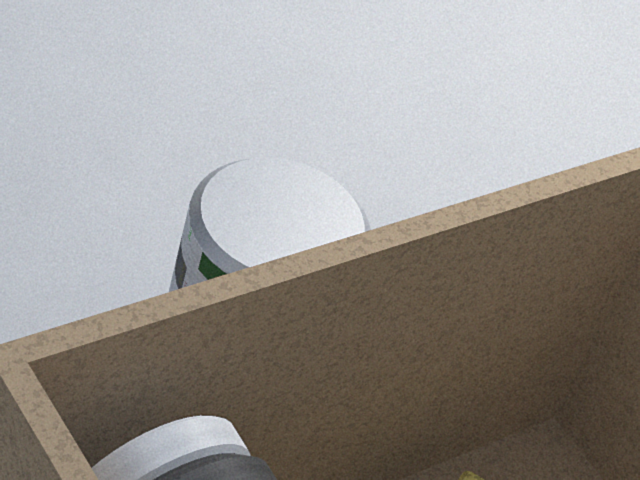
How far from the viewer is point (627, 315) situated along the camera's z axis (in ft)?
2.40

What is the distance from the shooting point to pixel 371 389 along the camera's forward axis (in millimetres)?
675

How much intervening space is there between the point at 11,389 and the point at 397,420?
8.66 inches

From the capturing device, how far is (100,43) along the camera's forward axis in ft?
2.98

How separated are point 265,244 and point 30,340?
0.15 meters

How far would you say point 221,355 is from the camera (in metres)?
0.59

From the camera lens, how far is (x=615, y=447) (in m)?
0.76

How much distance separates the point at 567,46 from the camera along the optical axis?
3.267ft

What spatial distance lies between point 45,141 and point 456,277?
28.0 cm

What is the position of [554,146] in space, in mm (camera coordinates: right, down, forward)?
(125, -50, 932)

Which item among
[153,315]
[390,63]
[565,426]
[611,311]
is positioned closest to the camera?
[153,315]

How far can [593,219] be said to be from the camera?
0.67 m

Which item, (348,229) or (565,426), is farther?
(565,426)

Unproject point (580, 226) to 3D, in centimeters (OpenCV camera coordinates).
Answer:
(10.0, -0.5, 67.2)

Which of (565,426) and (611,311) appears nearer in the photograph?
(611,311)

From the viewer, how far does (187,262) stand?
2.262 feet

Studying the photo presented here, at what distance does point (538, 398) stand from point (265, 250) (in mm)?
163

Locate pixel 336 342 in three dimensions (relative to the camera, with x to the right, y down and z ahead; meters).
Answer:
(0.006, 0.037, 0.633)

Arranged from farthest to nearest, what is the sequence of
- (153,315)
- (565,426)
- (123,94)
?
(123,94) → (565,426) → (153,315)

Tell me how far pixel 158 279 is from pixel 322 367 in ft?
0.59

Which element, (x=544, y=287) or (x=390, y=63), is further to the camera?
(x=390, y=63)

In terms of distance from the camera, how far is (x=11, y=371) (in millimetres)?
532

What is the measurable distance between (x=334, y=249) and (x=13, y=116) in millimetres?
308
